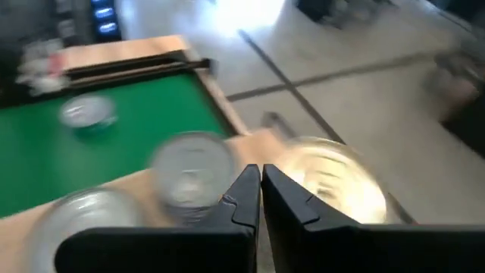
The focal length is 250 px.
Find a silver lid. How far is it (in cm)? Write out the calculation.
Position in the image: (192, 164)
Opposite edges: (158, 196), (229, 149)
Size in pixels = √((229 - 158)² + (196 - 149)²) = 85 px
Real size ≈ 8.1 cm
Depth = focal length · real size / size in pixels = 250 · 8.1 / 85 = 23.8 cm
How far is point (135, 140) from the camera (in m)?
0.488
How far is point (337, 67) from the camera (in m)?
2.454
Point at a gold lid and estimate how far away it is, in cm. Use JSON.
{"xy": [333, 178], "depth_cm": 17.8}
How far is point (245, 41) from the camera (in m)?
2.502
